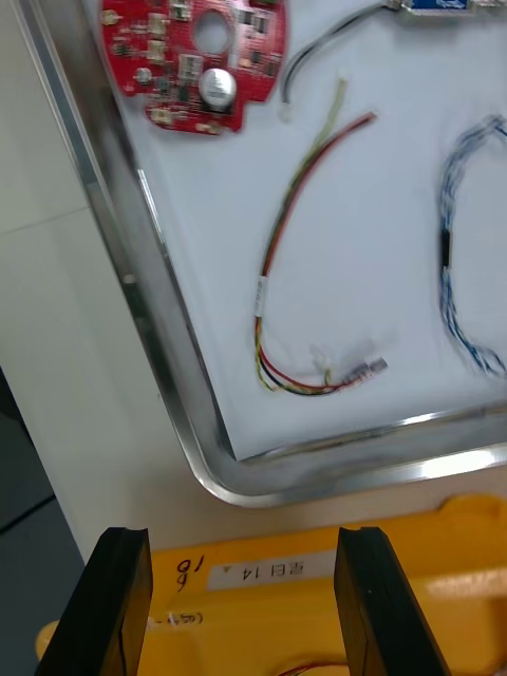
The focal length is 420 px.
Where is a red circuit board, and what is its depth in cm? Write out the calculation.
Location: (158, 53)
Opposite edges: (111, 67), (280, 67)
Apparent span = 280 − 111 = 169 px
Physical span ≈ 8.4 cm
Depth = focal length × physical span / apparent span = 420 × 8.4 / 169 = 20.9 cm
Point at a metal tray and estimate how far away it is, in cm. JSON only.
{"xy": [62, 45], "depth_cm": 19.4}
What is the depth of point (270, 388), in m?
0.25
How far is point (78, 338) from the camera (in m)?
0.27
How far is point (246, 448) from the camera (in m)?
0.27
